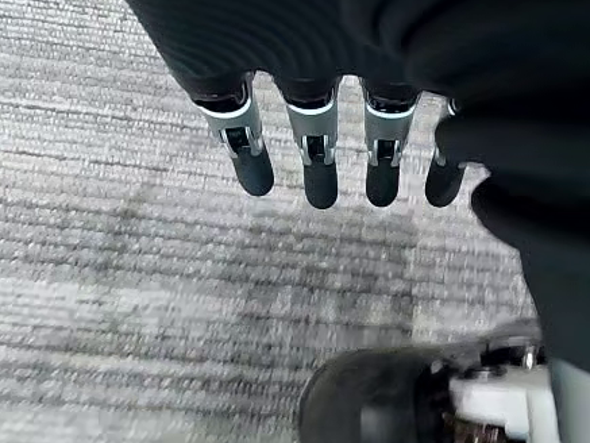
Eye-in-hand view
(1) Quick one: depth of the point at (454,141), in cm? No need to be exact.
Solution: Maybe 7 cm.
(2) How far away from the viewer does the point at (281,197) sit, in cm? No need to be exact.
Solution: Its depth is about 23 cm.
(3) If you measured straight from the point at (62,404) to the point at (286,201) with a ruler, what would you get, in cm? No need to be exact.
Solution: Close to 14 cm.
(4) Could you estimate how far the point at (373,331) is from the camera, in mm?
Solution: Looks like 200 mm.
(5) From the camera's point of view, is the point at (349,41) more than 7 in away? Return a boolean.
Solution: False
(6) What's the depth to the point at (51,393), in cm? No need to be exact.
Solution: It's 19 cm away.
